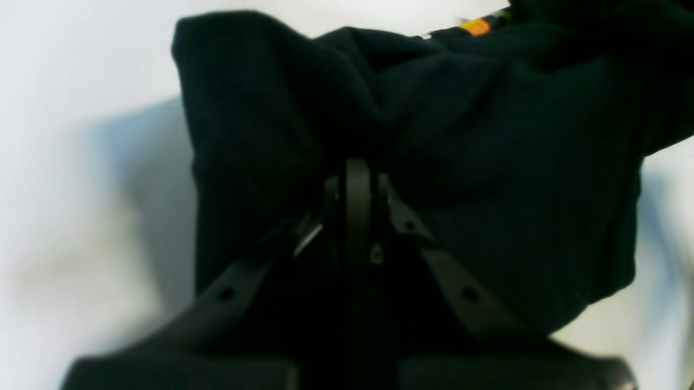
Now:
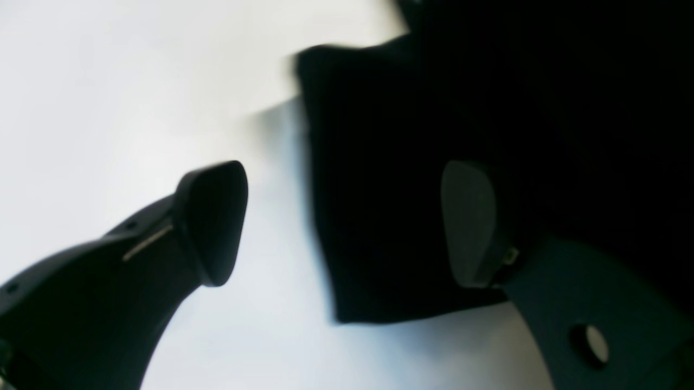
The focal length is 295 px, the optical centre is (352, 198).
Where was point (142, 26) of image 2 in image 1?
out of view
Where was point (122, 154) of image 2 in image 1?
out of view
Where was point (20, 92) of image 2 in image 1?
out of view
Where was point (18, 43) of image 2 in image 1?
out of view
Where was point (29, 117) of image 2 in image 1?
out of view
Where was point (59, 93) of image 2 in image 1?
out of view
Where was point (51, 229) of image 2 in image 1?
out of view
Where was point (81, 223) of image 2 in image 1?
out of view
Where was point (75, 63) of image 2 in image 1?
out of view
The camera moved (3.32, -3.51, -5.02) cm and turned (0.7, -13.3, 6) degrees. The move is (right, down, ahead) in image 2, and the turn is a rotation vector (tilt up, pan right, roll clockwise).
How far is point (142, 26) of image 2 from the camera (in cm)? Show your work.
In image 1: out of view, so can't triangulate
Estimated depth ≈ 18.7 cm
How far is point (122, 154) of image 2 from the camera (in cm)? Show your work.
In image 1: out of view, so can't triangulate
Estimated depth ≈ 16.3 cm
